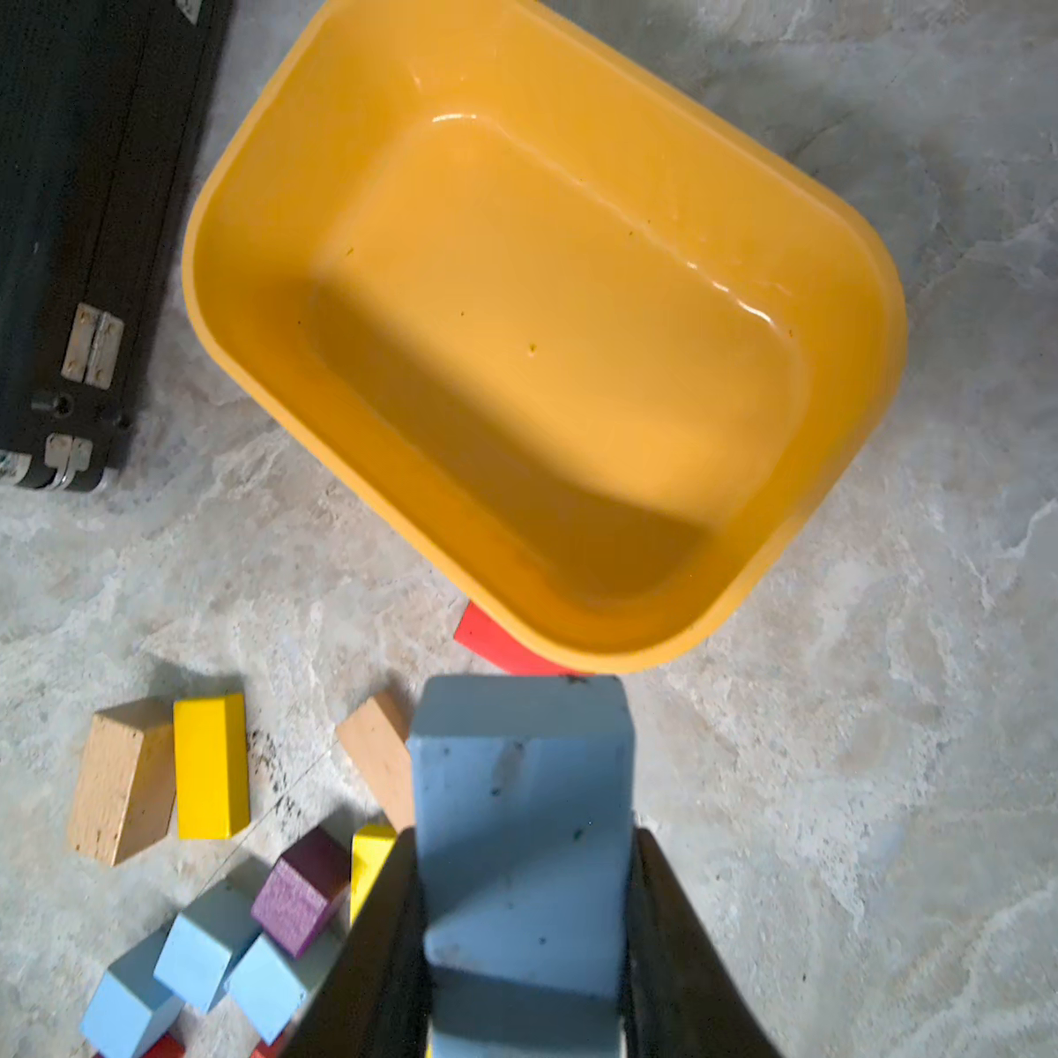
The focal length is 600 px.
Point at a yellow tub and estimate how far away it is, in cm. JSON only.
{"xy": [569, 324], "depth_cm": 25.9}
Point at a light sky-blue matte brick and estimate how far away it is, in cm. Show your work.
Pixel: (216, 931)
Edges: (173, 923), (236, 960)
Size in pixels = √((236 - 173)² + (960 - 923)²) = 73 px
Actual size ≈ 3.2 cm
Depth = focal length × actual size / size in pixels = 600 × 3.2 / 73 = 26.3 cm
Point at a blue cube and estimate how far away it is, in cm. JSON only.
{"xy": [275, 982], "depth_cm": 24.7}
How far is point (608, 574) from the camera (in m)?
0.25
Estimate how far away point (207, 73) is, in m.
0.30
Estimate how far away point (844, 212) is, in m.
0.18
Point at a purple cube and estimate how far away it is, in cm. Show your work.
Pixel: (304, 887)
Edges: (272, 868), (334, 913)
Size in pixels = √((334 - 272)² + (913 - 868)²) = 77 px
Actual size ≈ 3.2 cm
Depth = focal length × actual size / size in pixels = 600 × 3.2 / 77 = 24.9 cm
